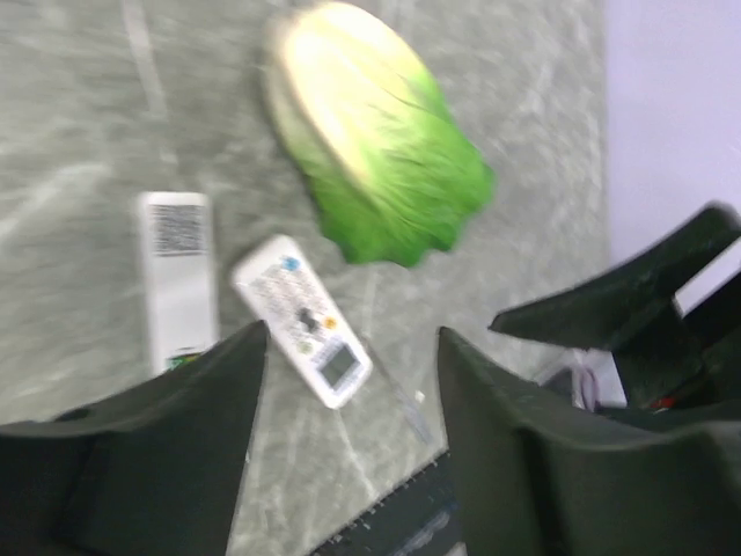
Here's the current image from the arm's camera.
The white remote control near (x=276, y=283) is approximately five centimetres in width.
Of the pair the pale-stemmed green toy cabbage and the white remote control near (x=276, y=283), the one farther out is the white remote control.
